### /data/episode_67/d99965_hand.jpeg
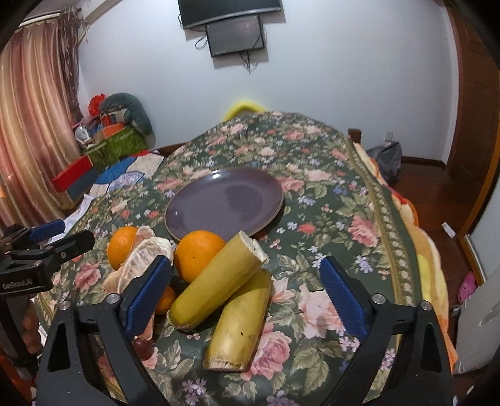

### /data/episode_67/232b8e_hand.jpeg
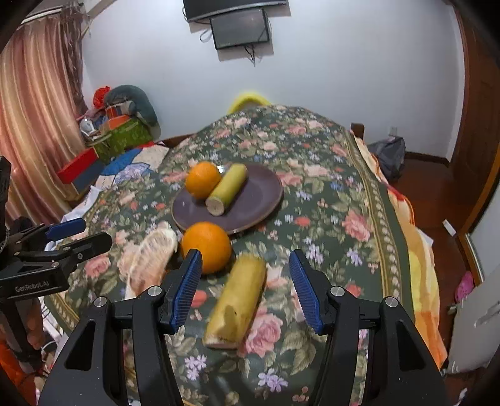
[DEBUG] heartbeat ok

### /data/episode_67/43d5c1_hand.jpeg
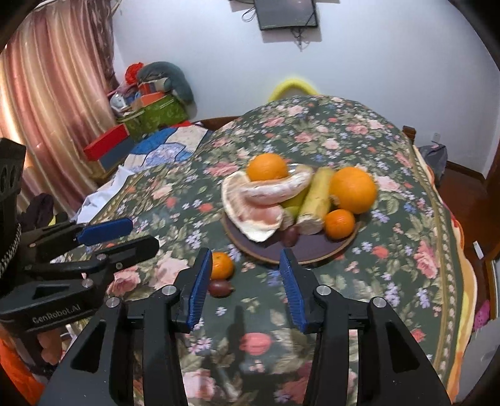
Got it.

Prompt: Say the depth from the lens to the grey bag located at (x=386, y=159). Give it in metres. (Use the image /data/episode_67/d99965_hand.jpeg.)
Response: 1.084

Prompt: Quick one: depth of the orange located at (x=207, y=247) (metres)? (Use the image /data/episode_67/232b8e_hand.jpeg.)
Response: 0.211

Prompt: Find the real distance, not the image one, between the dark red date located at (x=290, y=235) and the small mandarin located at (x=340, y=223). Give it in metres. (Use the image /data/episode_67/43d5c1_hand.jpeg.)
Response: 0.060

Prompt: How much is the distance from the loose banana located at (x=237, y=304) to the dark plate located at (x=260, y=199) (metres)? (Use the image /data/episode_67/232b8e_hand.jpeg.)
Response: 0.188

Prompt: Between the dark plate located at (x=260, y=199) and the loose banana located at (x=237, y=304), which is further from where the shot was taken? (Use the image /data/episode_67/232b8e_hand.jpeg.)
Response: dark plate

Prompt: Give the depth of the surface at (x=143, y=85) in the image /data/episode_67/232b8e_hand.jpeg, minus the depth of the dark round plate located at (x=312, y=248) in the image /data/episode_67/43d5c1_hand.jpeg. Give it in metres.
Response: 1.111

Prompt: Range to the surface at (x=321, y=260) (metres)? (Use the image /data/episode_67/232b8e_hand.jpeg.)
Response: 0.224

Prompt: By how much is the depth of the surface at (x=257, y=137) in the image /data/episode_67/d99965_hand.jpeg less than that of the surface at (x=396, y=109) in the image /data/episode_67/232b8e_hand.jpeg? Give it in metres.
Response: 0.534

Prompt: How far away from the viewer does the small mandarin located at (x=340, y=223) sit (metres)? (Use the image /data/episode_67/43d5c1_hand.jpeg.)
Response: 0.200

